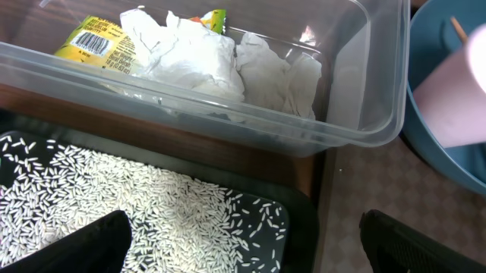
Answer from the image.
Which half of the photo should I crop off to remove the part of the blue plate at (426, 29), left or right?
Right.
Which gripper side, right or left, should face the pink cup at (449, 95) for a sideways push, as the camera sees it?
Right.
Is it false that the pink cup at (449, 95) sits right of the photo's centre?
No.
